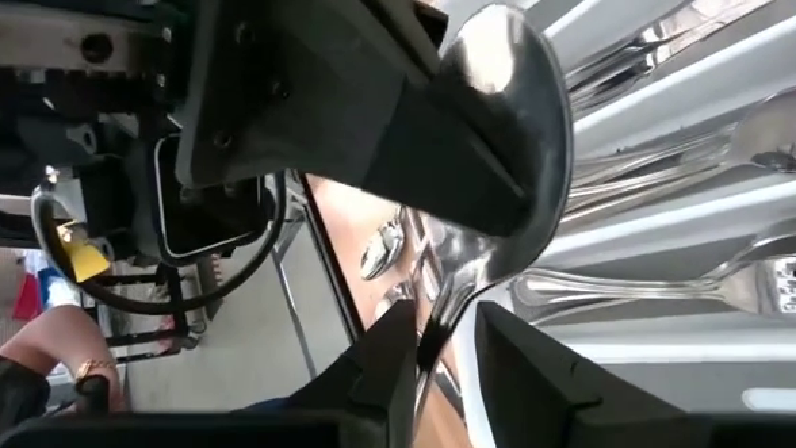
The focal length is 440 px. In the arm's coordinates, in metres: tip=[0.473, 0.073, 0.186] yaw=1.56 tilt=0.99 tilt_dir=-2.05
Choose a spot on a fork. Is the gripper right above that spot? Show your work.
Fork: pixel (783, 286)
Going straight down, the gripper lands at: (449, 319)
Gap right in the image: about 0.027 m
Gap up in the image: about 0.003 m
Image right, in the arm's axes = (cos(yaw), sin(yaw)) = (cos(1.56), sin(1.56)) = (0.011, 1.000)
Image up, in the arm's axes = (-sin(yaw), cos(yaw)) = (-1.000, 0.011)
Move = gap right * image right + gap up * image up = 0.027 * (0.011, 1.000) + 0.003 * (-1.000, 0.011) = (-0.003, 0.027) m
New position = tip + move = (0.473, 0.073) + (-0.003, 0.027) = (0.470, 0.100) m
Distance to move = sqrt((-0.003)^2 + 0.027^2) = 0.027 m
Lined up (within 0.02 m)? 0.027 >= 0.02, so no
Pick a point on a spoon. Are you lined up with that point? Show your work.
Spoon: pixel (383, 249)
Going straight down, the gripper lands at: (449, 319)
Gap right in the image: about -0.251 m
Gap up in the image: about 0.023 m
Image right, in the arm's axes = (cos(yaw), sin(yaw)) = (cos(1.56), sin(1.56)) = (0.011, 1.000)
Image up, in the arm's axes = (-sin(yaw), cos(yaw)) = (-1.000, 0.011)
Move = gap right * image right + gap up * image up = -0.251 * (0.011, 1.000) + 0.023 * (-1.000, 0.011) = (-0.026, -0.251) m
New position = tip + move = (0.473, 0.073) + (-0.026, -0.251) = (0.447, -0.178) m
Distance to move = sqrt((-0.026)^2 + (-0.251)^2) = 0.252 m
Lined up (within 0.02 m)? 0.252 >= 0.02, so no
